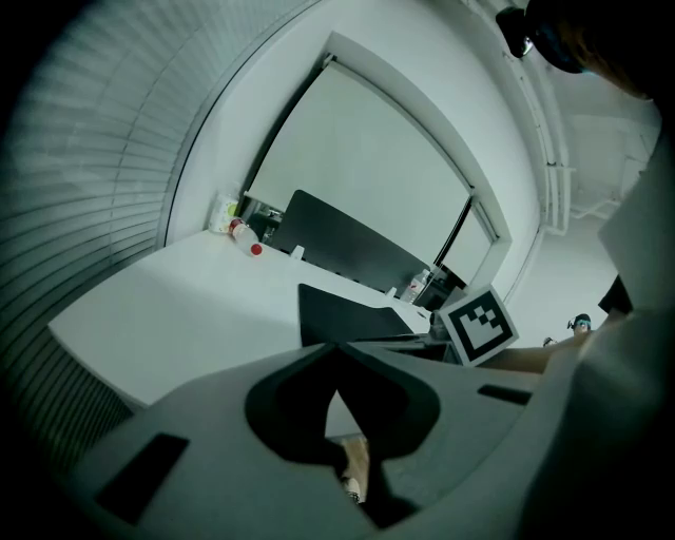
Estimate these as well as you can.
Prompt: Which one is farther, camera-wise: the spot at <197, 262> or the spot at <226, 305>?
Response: The spot at <197, 262>.

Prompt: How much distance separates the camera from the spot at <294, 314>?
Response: 33.0 cm.

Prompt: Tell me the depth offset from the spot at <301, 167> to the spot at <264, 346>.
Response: -43.0 cm.

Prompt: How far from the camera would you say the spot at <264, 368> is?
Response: 6.6 cm.

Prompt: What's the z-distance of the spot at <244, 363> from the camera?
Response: 17.9 cm.

